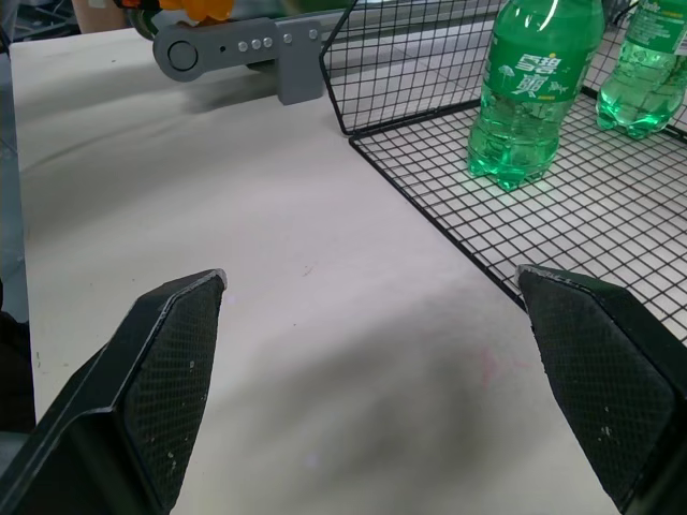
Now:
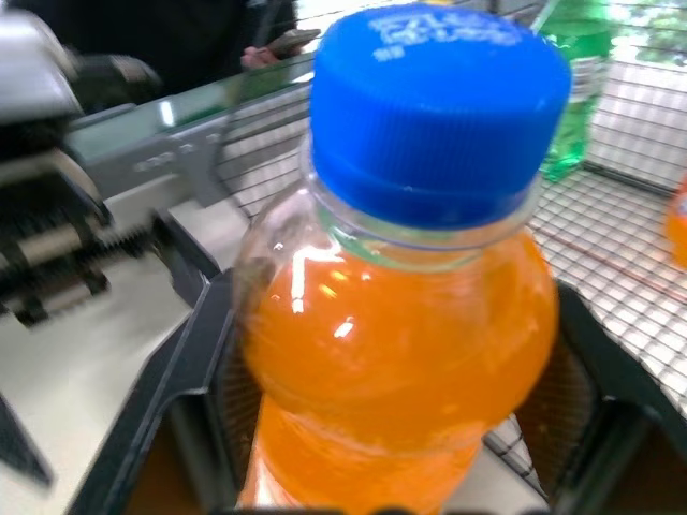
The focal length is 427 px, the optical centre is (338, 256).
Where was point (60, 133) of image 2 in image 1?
out of view
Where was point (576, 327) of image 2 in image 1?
on the gripper
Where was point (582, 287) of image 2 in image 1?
[651, 231]
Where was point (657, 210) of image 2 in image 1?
out of view
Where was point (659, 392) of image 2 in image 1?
on the gripper
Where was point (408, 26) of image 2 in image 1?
out of view
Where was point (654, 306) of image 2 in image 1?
out of view
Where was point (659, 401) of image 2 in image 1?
out of view
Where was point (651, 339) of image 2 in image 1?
out of view
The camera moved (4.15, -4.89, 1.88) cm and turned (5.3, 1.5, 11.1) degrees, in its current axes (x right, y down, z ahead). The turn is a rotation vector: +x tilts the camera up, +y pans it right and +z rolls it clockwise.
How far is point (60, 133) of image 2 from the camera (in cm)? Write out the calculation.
Match in image 1: out of view, so can't triangulate
Depth ≈ 13.3 cm
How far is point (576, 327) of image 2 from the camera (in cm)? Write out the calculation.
Match in image 1: it moves with the camera, so can't triangulate
Depth ≈ 6.9 cm
